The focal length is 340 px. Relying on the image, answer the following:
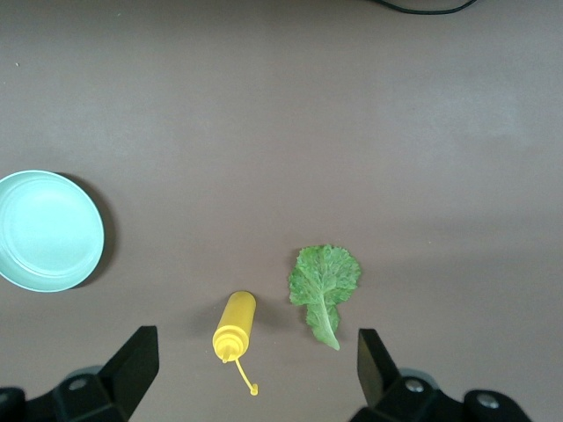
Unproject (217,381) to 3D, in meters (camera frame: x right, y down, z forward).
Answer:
(-0.117, 0.301, 0.601)

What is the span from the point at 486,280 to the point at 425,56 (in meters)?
0.38

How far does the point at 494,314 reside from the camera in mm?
581

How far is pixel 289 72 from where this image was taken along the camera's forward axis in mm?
527

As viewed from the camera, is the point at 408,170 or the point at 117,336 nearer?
the point at 408,170

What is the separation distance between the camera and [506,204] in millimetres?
555

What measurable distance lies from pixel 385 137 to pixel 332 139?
0.281ft

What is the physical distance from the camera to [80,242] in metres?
0.56

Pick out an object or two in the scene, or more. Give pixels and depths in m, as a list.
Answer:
- leaf [323, 284]: 0.553 m

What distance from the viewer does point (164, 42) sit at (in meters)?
0.52

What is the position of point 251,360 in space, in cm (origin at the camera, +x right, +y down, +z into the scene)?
(-5.7, 25.9, 59.4)

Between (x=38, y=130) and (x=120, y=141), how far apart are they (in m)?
0.13

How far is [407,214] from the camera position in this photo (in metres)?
0.56

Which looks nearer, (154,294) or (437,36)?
(437,36)

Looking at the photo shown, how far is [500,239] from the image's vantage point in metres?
0.56

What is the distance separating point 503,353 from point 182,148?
0.65 metres

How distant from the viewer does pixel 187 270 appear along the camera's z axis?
57.2cm

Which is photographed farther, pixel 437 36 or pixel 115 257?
pixel 115 257
